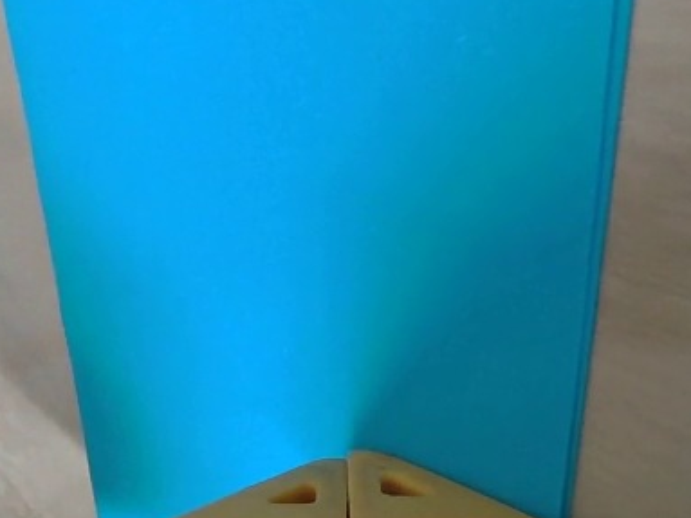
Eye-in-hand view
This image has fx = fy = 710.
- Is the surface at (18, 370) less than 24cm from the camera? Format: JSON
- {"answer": true}
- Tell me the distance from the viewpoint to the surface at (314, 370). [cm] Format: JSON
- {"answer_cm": 9.4}
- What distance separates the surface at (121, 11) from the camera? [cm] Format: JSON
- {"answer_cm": 10.2}
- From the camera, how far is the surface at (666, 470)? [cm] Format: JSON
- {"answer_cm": 6.3}
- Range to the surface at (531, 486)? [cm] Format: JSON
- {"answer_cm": 7.4}
